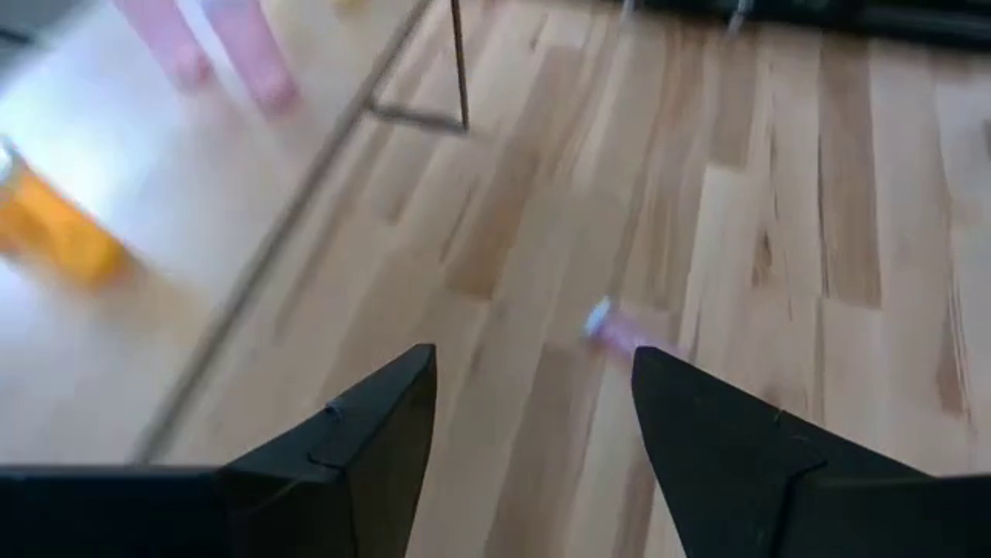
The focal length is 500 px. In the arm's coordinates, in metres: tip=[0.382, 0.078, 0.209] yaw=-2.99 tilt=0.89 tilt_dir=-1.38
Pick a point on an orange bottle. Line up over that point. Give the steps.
Orange bottle: at (50, 231)
Going straight down, the gripper lands at: (534, 506)
Offset right in the picture: about -0.189 m
Offset up in the picture: about 0.078 m
Picture right, in the arm's axes = (cos(yaw), sin(yaw)) = (cos(-2.99), sin(-2.99)) = (-0.989, -0.151)
Picture up, in the arm's axes = (-sin(yaw), cos(yaw)) = (0.151, -0.989)
Move = offset right * picture right + offset up * picture up = -0.189 * (-0.989, -0.151) + 0.078 * (0.151, -0.989) = (0.199, -0.049) m
New position = tip + move = (0.382, 0.078) + (0.199, -0.049) = (0.581, 0.029) m
Distance to move = sqrt(0.199^2 + (-0.049)^2) = 0.205 m
Lined up already (within 0.02 m)? 0.205 >= 0.02, so no
